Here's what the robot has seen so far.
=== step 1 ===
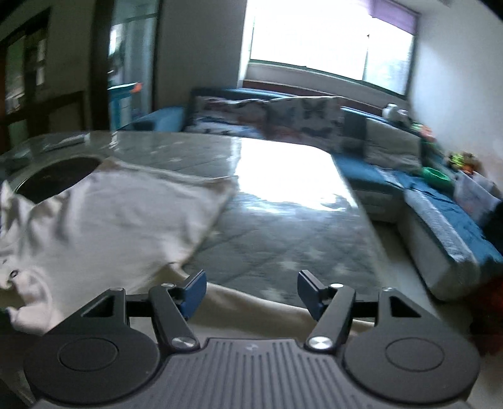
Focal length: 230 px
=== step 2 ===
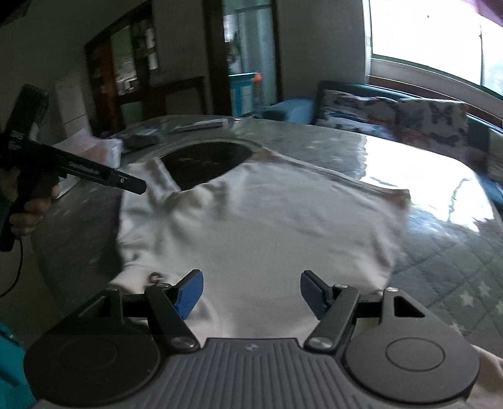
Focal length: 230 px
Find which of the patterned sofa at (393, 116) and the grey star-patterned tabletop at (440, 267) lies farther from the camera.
The patterned sofa

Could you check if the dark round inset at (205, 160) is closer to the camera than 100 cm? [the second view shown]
Yes

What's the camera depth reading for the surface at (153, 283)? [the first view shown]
~18.7 cm

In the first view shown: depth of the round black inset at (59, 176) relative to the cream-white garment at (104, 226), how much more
~11.4 cm

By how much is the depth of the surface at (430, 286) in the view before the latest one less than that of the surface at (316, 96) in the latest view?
72.8 cm

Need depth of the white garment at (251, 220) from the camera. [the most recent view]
~27.6 cm

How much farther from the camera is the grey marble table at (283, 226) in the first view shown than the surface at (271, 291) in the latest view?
10.3 cm

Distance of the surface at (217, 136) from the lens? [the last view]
~57.6 cm

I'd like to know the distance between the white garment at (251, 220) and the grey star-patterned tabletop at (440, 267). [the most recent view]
~23.2 cm

